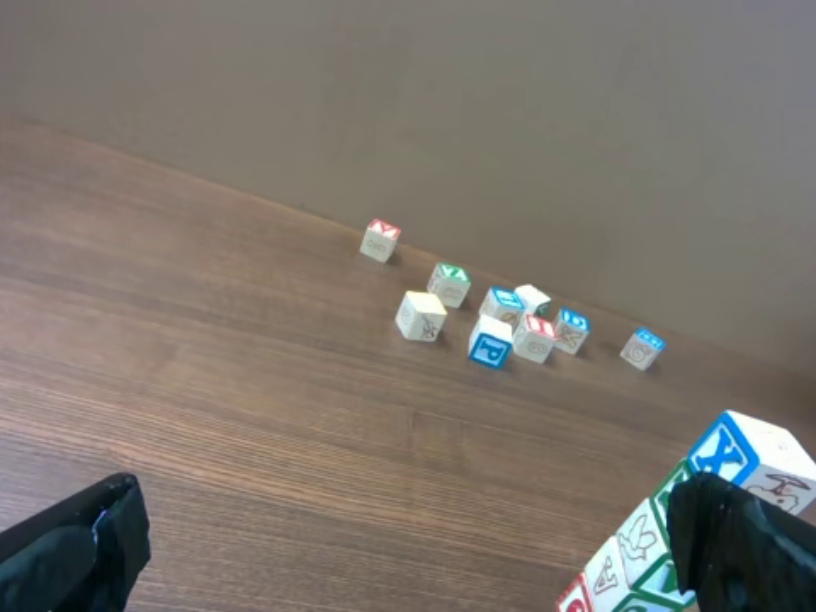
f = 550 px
Prompt: Approach-axis distance from fingertips to the tower near (641, 544), please. I need it in cm. Digits only.
Response: 10.7

Prompt: Camera view: the tower near (641, 544) left or right of the gripper?
Response: right

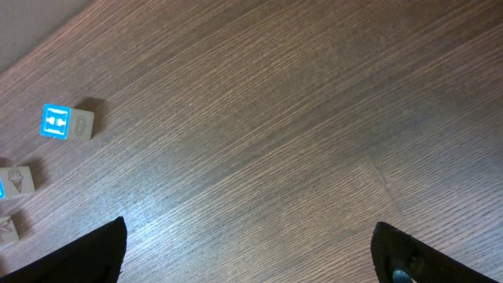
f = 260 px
Prompt: Approach-axis distance from fingertips to the blue-printed cube near (67, 124), please. I need it in cm. Digits only.
Response: 15.1

Prompt: Camera view: the blue-printed cube near (67, 124) left or right of the gripper?
Response: left

